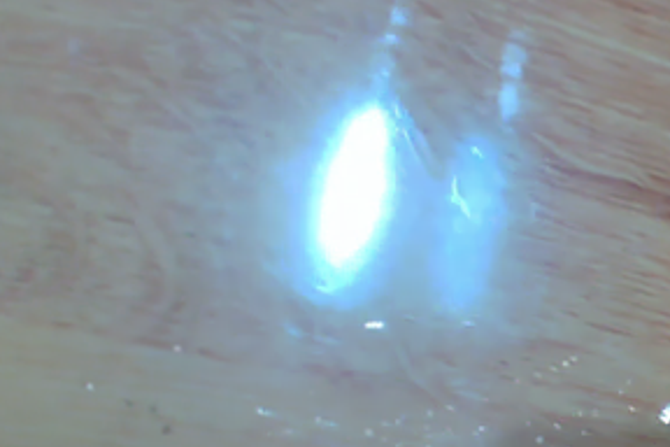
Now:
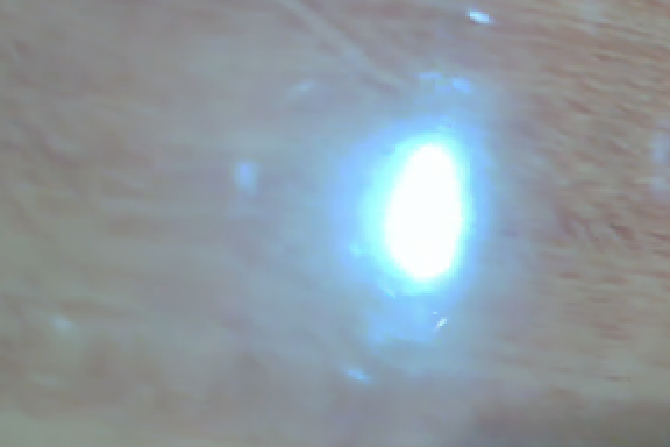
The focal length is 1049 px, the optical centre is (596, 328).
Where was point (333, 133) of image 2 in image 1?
[170, 15]
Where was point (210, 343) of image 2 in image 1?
[22, 218]
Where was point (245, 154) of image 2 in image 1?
[76, 28]
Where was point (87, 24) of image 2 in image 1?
out of view
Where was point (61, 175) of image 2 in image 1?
out of view
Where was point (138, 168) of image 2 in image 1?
out of view
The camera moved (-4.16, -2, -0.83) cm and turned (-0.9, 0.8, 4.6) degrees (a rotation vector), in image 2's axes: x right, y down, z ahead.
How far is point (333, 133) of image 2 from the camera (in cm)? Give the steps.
Same point in image 1: (170, 15)
Lens distortion: small
With the camera's turn undone = (170, 15) rotated by (0.9, -0.8, -4.6) degrees = (126, 31)
Shift in x = 126 − 333 = -207 px
Pixels from centre = 126 − 596 = -470 px
Depth = (focal length × move right − pixels from centre × move ahead) ÷ shift = (1049 × (-4.16) − (-470) × (-0.83)) ÷ (-207) = (-4363.84 − 390.1) ÷ (-207) = -4753.94 ÷ (-207) = 23.0 cm
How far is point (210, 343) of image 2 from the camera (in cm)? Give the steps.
Same point in image 1: (22, 218)
Lens distortion: small
With the camera's turn undone = (22, 218) rotated by (0.9, -0.8, -4.6) degrees = (-6, 248)
Shift in x = -6 − 210 = -216 px
Pixels from centre = -6 − 596 = -602 px
Depth = (focal length × move right − pixels from centre × move ahead) ÷ shift = (1049 × (-4.16) − (-602) × (-0.83)) ÷ (-216) = (-4363.84 − 499.66) ÷ (-216) = -4863.5 ÷ (-216) = 22.5 cm
